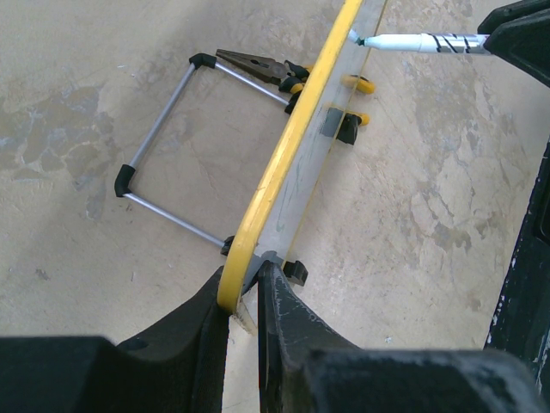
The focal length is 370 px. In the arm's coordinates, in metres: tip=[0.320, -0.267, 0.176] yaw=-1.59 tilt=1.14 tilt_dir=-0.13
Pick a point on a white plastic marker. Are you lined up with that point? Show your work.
White plastic marker: at (452, 43)
Going straight down, the gripper lands at: (249, 270)
Offset right in the picture ≈ 0.103 m
Offset up in the picture ≈ 0.119 m
Picture right, in the arm's axes = (cos(yaw), sin(yaw)) = (cos(-1.59), sin(-1.59)) = (-0.019, -1.000)
Picture up, in the arm's axes = (-sin(yaw), cos(yaw)) = (1.000, -0.019)
Move = offset right * picture right + offset up * picture up = 0.103 * (-0.019, -1.000) + 0.119 * (1.000, -0.019) = (0.117, -0.105) m
New position = tip + move = (0.320, -0.267) + (0.117, -0.105) = (0.437, -0.372) m
Distance to move = sqrt(0.117^2 + (-0.105)^2) = 0.157 m
Lined up (within 0.02 m)? 0.157 >= 0.02, so no
